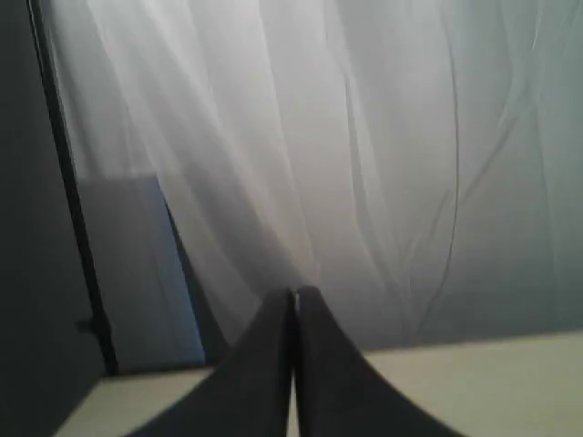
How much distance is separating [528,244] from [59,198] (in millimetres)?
868

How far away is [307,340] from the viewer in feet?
0.288

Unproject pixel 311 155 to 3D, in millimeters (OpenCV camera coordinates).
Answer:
(38, -76, 788)

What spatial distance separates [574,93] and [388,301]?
46.5 centimetres

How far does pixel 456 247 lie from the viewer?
0.799 meters

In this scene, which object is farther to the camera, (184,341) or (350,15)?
(184,341)

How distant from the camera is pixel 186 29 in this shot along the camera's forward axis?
0.766 m

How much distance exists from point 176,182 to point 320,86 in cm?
32.3

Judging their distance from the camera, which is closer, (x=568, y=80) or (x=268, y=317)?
(x=268, y=317)

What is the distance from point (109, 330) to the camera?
839 millimetres

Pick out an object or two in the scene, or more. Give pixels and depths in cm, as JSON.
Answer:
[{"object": "white cloth backdrop", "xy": [364, 136], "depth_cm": 76.9}]

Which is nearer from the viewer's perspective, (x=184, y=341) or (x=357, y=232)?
(x=357, y=232)

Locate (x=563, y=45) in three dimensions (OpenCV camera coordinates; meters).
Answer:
(0.430, -0.241, 0.711)

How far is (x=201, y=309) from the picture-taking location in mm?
922

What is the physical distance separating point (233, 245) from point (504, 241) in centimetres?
48.7

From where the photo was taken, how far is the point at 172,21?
2.515 feet

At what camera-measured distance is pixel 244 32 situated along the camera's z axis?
75.2 cm

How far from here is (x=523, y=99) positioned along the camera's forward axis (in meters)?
0.733
